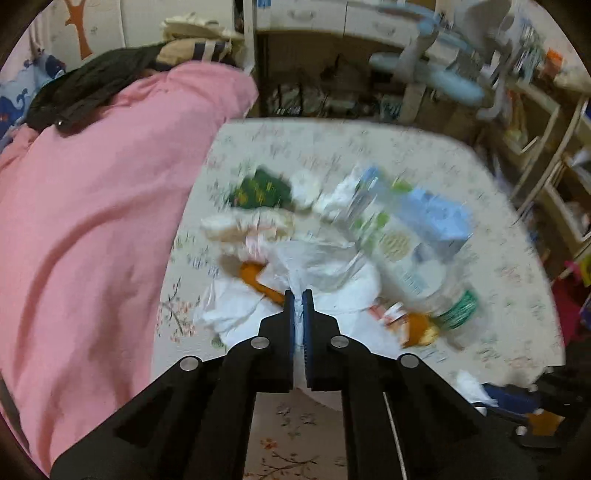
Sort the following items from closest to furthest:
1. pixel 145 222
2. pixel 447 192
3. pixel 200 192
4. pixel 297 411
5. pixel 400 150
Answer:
pixel 297 411
pixel 145 222
pixel 200 192
pixel 447 192
pixel 400 150

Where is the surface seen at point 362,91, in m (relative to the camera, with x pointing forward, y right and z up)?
(1.221, 0.449, 0.979)

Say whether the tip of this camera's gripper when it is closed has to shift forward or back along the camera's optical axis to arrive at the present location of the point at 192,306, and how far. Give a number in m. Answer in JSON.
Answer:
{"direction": "forward", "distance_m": 0.033}

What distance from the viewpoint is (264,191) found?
0.209 metres

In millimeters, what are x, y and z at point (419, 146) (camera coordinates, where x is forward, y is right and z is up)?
(332, 220, 165)

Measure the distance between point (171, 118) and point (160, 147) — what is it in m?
0.082

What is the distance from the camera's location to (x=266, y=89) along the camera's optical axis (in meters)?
1.146

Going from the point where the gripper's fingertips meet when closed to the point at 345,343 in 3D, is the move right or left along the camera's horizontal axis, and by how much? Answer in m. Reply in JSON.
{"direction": "right", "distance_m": 0.019}

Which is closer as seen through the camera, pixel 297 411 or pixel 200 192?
pixel 297 411

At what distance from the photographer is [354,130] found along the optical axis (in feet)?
1.116

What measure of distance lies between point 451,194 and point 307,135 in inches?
9.13

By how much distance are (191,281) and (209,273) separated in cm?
1.7

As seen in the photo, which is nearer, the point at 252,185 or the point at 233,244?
the point at 233,244

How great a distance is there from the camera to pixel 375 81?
4.153 ft

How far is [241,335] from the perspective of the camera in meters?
0.126

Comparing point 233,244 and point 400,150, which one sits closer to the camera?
point 233,244

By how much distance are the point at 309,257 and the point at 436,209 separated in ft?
0.487

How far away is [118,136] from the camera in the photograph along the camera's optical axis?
9.43 inches

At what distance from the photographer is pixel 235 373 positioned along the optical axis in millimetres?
61

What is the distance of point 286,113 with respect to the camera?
1260 millimetres

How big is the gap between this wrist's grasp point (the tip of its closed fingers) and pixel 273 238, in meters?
0.047

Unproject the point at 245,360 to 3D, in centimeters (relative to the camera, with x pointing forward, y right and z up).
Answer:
(6.7, -1.6, -4.0)

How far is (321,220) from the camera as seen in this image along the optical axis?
0.215m

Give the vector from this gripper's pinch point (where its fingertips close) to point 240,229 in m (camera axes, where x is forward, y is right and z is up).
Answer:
(0.028, -0.038, 0.042)

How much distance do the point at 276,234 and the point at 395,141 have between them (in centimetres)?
29.9

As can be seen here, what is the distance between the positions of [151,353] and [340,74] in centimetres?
164.2

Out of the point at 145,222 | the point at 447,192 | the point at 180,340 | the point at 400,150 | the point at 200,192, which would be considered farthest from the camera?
the point at 400,150
